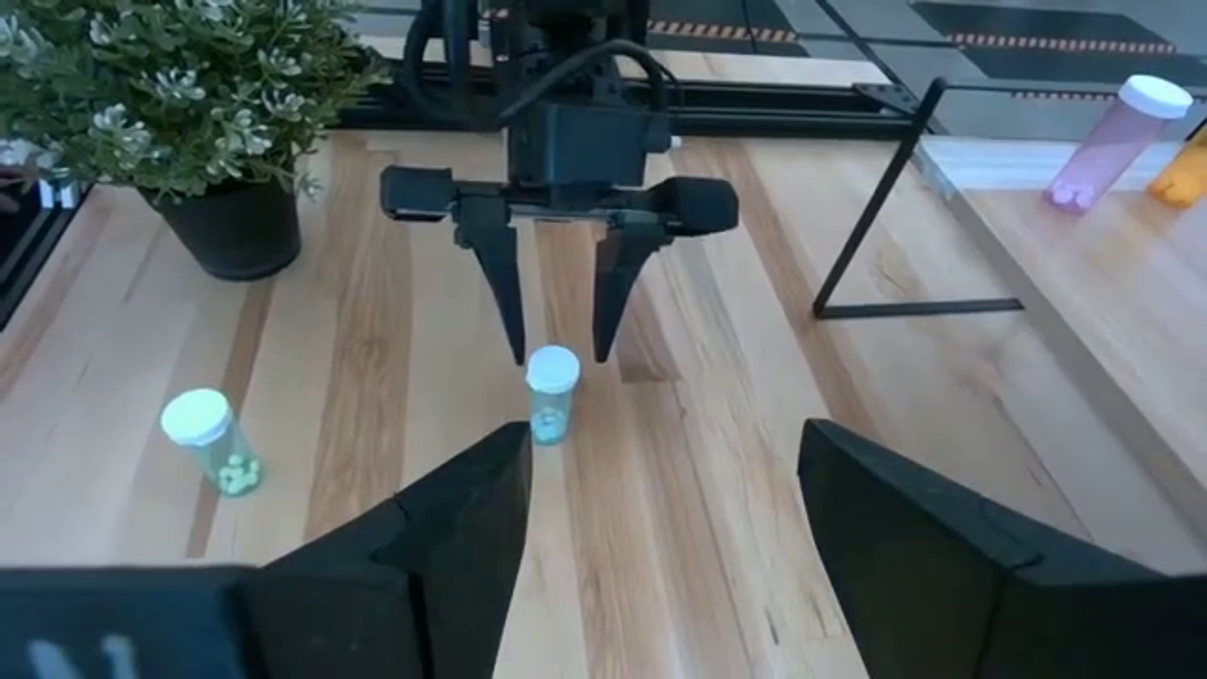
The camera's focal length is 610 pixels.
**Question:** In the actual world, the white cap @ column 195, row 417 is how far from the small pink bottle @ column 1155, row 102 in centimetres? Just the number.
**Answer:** 44.7

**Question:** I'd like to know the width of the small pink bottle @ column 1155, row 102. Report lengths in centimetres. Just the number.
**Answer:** 2.4

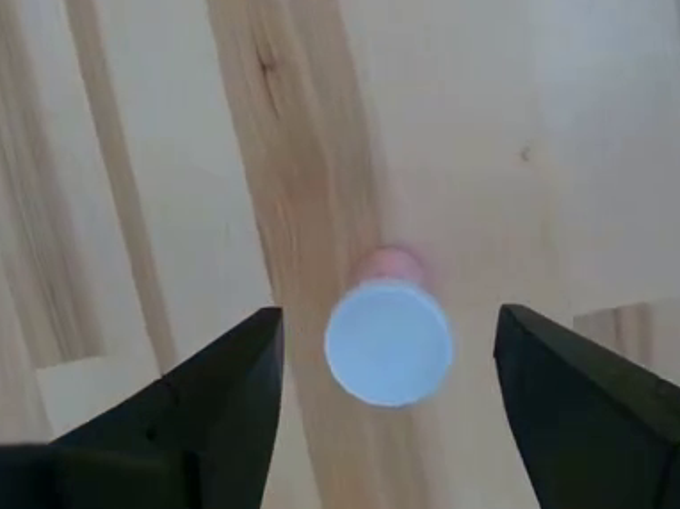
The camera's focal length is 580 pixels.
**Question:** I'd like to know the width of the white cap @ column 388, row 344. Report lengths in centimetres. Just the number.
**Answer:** 2.6

